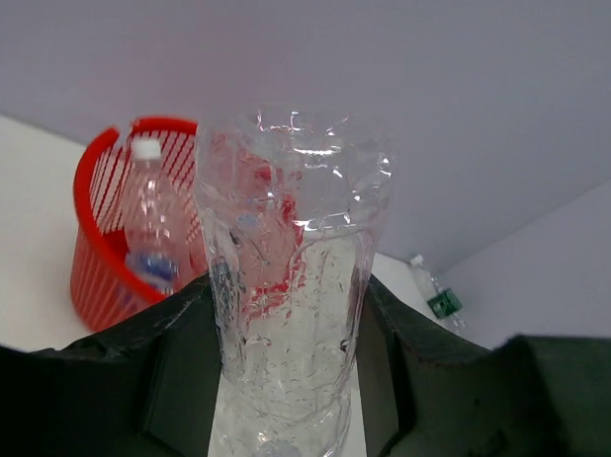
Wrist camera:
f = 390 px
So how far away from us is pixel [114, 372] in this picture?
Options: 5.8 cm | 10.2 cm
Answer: 5.8 cm
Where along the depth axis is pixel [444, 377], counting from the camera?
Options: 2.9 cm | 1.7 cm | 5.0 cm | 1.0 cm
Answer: 5.0 cm
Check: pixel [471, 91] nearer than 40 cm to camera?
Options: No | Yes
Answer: No
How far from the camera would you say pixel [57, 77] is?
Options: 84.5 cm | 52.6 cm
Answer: 52.6 cm
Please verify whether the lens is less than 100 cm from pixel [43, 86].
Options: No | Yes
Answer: Yes
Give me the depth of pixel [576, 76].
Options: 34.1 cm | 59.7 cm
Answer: 59.7 cm
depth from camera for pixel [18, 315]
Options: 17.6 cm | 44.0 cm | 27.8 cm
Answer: 44.0 cm
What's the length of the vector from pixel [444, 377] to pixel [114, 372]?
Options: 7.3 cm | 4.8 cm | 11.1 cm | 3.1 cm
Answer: 4.8 cm
